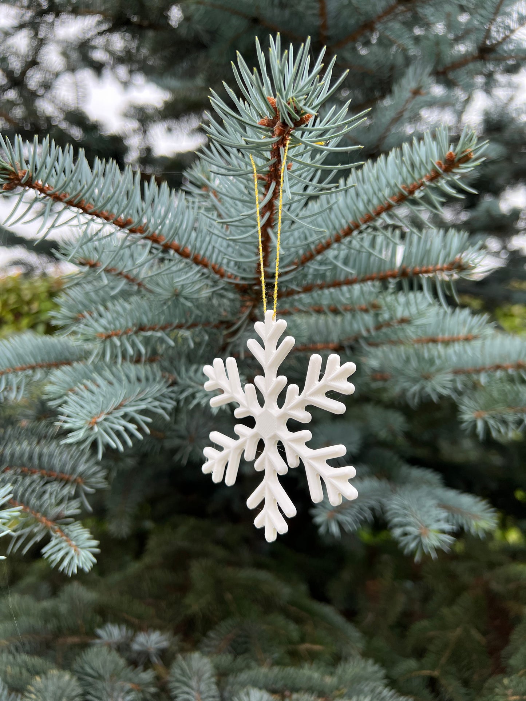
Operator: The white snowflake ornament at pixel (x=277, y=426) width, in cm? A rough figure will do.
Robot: 5
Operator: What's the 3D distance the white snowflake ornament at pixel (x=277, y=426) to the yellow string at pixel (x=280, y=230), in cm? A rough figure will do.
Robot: 7
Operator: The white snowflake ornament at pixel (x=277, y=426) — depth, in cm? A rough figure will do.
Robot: 23
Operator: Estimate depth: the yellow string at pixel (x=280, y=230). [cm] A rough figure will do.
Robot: 22
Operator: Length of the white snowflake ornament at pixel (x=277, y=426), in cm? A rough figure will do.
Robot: 8
